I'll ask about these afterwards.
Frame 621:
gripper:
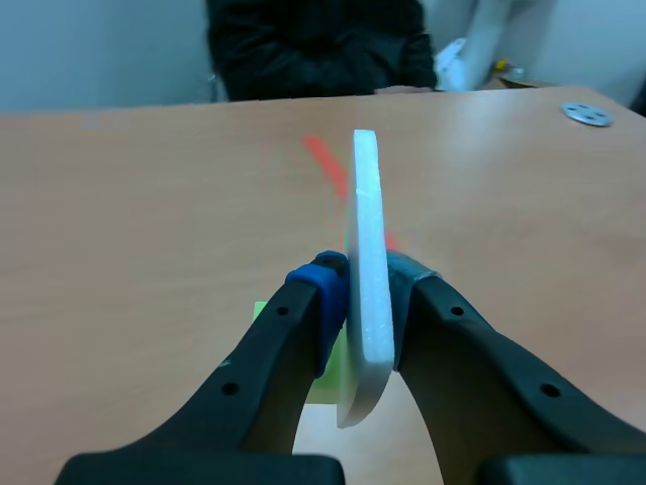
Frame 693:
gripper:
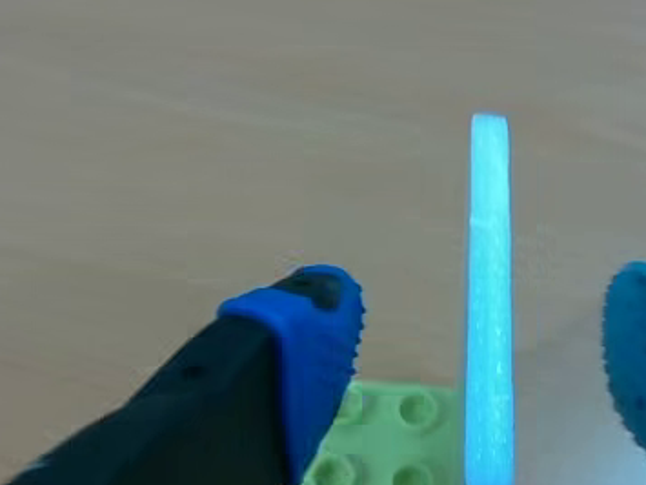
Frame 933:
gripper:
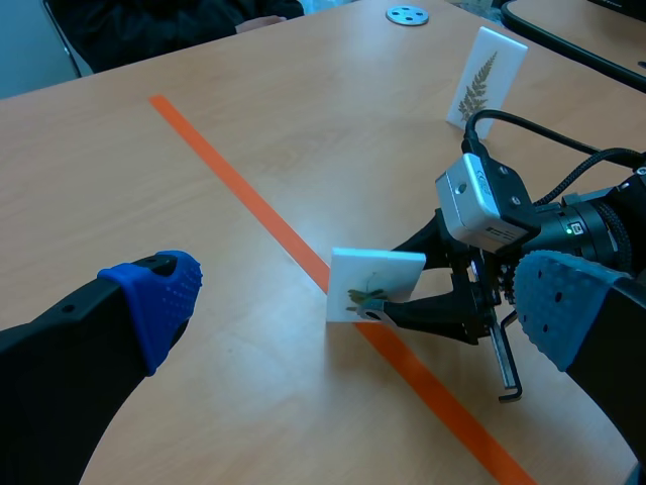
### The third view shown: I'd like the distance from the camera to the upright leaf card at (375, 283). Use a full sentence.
The z-distance from the camera to the upright leaf card at (375, 283) is 274 millimeters.

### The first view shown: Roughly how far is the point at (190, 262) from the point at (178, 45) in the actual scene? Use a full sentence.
The segment joining the point at (190, 262) and the point at (178, 45) has a length of 735 millimeters.

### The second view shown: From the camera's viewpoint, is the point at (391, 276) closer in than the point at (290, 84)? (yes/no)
Yes

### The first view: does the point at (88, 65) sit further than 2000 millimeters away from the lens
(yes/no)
No

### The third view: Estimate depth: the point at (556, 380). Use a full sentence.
Seen from the camera, the point at (556, 380) lies at a depth of 305 millimeters.

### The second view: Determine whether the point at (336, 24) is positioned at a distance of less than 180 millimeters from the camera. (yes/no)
No

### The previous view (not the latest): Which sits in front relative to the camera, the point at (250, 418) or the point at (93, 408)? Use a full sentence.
From the camera's viewpoint, the closer of the point at (250, 418) and the point at (93, 408) is the point at (250, 418).

